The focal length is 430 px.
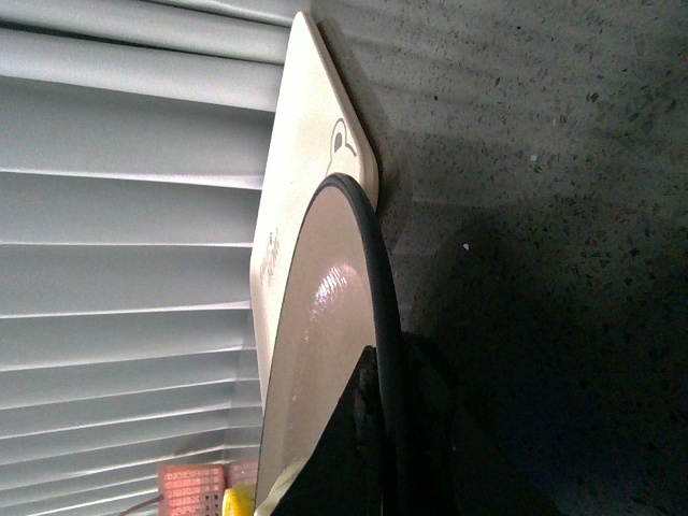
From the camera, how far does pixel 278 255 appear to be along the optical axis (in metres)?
0.509

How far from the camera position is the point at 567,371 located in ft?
0.399

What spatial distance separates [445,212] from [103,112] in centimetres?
43.6

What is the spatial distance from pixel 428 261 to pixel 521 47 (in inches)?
3.62

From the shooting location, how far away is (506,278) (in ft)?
0.479

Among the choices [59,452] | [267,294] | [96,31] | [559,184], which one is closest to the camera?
[559,184]

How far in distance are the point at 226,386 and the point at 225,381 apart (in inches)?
1.34

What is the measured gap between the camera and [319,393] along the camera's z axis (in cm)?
21.3

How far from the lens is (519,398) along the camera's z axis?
0.139 m

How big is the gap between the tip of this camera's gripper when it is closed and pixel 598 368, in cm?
6.1

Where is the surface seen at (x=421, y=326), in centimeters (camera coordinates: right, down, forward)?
(3.6, 2.9, 20.0)

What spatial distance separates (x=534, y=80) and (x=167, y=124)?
449 millimetres

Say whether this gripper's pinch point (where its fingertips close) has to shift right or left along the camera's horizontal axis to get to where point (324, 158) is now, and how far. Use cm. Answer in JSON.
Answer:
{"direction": "left", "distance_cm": 2.4}

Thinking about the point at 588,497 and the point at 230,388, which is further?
the point at 230,388

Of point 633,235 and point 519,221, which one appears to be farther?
point 519,221

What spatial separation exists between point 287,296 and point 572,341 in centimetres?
15.9

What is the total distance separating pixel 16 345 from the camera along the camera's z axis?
676mm

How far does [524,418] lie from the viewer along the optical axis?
0.137 metres

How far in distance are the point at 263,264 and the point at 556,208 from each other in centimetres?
50.4

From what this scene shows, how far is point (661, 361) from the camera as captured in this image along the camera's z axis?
9.7cm

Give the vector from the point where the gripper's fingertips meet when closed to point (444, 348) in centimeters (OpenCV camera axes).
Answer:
(3.5, 1.4, 8.2)

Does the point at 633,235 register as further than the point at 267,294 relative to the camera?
No

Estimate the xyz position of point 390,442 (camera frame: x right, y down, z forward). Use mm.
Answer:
(8, 31, 74)

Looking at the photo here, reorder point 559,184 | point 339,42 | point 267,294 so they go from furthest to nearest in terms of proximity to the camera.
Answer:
point 267,294
point 339,42
point 559,184

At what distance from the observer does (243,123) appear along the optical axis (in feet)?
1.689

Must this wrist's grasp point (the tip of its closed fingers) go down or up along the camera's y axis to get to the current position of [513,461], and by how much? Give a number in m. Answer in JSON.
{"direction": "down", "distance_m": 0.043}

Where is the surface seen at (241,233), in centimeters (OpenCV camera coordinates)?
(-15.0, -4.3, 62.4)
